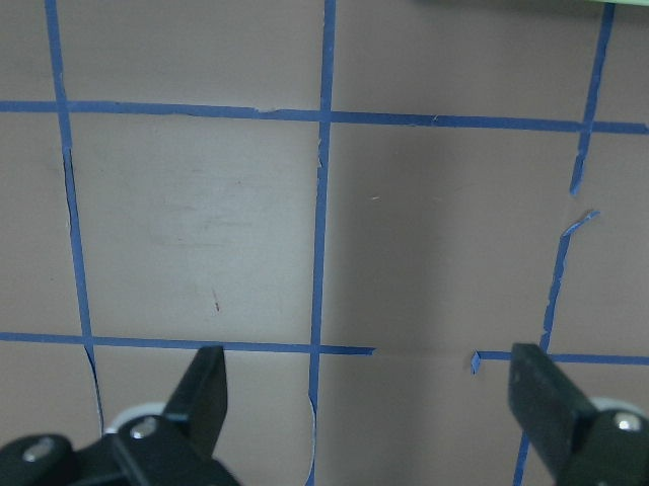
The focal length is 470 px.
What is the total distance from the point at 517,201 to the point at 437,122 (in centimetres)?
10.9

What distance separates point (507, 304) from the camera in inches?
18.94

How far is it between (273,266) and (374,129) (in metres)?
0.17

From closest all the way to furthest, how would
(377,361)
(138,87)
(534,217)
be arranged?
1. (138,87)
2. (534,217)
3. (377,361)

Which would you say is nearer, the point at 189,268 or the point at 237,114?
the point at 237,114

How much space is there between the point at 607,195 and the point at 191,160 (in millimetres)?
394

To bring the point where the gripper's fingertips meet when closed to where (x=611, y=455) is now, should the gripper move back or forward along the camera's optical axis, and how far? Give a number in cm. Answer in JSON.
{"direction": "back", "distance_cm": 7.2}

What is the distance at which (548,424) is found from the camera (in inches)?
4.63

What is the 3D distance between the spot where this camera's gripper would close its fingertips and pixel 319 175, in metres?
0.30

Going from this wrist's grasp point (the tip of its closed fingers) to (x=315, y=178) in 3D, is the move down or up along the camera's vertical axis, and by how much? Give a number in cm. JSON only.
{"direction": "up", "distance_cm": 9.8}

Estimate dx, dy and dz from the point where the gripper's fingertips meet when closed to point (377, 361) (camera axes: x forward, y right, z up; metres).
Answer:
(0.342, 0.036, -0.089)

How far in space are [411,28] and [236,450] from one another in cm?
47.2

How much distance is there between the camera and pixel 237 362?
501mm

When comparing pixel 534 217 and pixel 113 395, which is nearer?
pixel 534 217

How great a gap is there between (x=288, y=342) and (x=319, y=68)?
27.2cm

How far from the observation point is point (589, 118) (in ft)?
1.41

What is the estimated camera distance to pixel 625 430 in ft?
0.31

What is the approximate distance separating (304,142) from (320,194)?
51 mm

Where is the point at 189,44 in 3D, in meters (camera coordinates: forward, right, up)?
(0.412, -0.125, 0.172)

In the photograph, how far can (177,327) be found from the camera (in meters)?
0.49

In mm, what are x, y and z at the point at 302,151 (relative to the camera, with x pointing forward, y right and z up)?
(438, -28, 83)

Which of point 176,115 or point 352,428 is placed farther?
point 352,428

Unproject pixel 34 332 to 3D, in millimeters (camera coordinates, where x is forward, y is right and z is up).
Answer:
(493, -310, -95)

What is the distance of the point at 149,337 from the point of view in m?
0.49

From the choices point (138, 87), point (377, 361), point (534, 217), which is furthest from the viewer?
point (377, 361)

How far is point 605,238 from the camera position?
0.46m

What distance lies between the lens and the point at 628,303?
18.92 inches
